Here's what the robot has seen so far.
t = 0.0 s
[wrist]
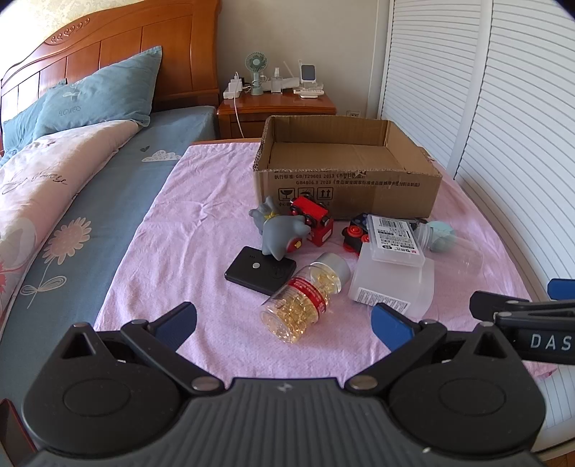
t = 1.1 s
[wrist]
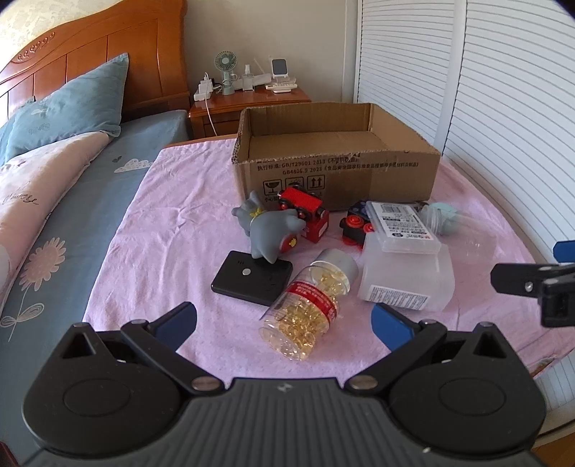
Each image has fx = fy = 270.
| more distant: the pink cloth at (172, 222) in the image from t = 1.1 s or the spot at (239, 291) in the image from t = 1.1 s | The pink cloth at (172, 222) in the image from t = 1.1 s |
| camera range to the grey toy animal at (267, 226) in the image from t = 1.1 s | 25.4 cm |
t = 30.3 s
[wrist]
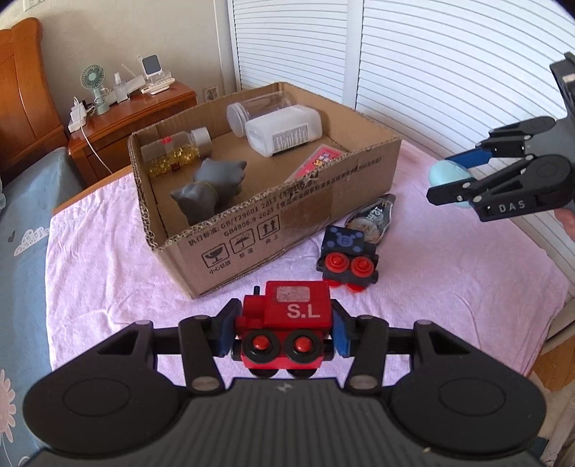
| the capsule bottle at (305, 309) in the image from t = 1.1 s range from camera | 18.6 cm |
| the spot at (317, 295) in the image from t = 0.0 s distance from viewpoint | 23.0 cm |
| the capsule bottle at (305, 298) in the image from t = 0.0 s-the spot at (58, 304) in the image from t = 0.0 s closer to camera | The capsule bottle at (305, 298) in the image from t = 0.0 s |
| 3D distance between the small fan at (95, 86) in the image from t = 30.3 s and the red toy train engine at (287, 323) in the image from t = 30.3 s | 109.5 cm |
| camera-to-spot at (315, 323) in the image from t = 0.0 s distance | 25.4 cm |
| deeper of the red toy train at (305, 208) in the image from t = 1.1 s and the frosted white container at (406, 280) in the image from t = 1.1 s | The red toy train |
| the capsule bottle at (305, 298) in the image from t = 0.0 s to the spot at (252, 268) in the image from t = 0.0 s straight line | 9.0 cm |
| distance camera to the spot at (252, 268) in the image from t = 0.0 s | 29.6 cm |
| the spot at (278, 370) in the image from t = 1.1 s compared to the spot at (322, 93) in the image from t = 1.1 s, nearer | The spot at (278, 370) in the image from t = 1.1 s |
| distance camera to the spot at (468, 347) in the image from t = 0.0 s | 6.6 cm |
